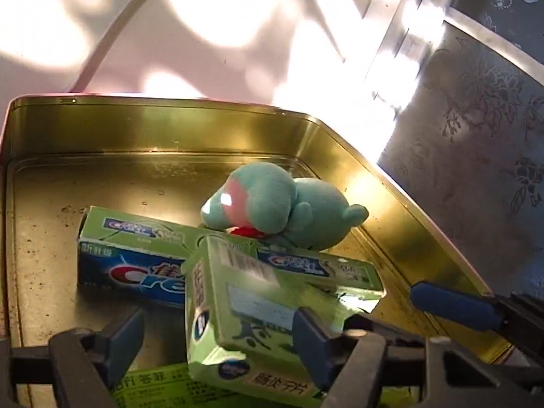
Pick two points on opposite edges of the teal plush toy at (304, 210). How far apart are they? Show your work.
True span ≈ 10.7 cm
Endpoints: (218, 190), (360, 224)
Span in the image = √((360 − 218)² + (224 − 190)²) = 146 px
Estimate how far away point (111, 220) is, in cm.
22.2
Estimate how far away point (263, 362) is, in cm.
15.4
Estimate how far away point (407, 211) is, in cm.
30.9
